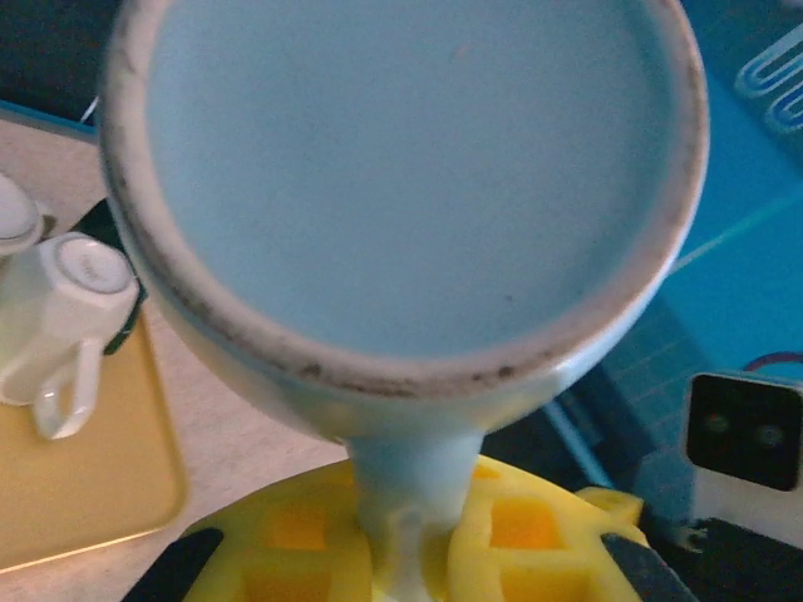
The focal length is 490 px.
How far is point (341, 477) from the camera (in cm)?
7.8
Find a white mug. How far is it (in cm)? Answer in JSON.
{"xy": [68, 289], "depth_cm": 29.6}
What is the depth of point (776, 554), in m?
0.178
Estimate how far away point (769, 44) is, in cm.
55.6
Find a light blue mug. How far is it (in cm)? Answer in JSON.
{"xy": [399, 213], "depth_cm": 4.9}
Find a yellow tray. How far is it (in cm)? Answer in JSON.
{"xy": [95, 488], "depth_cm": 34.5}
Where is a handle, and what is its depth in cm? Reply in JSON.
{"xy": [54, 425], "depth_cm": 32.7}
